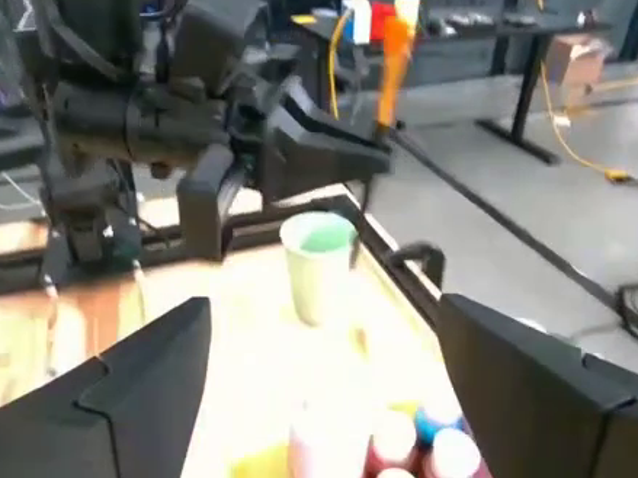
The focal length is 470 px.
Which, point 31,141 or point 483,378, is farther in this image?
point 31,141

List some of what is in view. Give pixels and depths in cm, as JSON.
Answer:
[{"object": "bottles", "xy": [397, 456], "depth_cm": 31.1}]

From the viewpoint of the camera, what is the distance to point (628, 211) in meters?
2.472

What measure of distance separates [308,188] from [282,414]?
0.829 ft

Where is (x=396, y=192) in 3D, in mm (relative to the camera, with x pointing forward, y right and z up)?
(2618, 418, 257)

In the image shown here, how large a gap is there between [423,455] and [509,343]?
0.295 meters

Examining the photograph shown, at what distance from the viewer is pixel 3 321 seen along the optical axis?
525mm

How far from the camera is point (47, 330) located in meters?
0.517

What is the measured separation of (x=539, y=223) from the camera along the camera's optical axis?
236.4cm

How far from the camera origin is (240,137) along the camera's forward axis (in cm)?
25.6

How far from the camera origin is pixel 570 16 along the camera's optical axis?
8.698 ft

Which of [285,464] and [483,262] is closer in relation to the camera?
[285,464]

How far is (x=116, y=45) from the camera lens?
250 mm

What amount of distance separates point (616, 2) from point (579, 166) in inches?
107.20

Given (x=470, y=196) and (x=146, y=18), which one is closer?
(x=146, y=18)

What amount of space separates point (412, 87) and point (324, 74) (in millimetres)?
1891

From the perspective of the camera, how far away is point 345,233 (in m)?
0.524

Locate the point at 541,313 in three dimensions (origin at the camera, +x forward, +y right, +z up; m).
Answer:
(1.826, 0.832, -0.278)
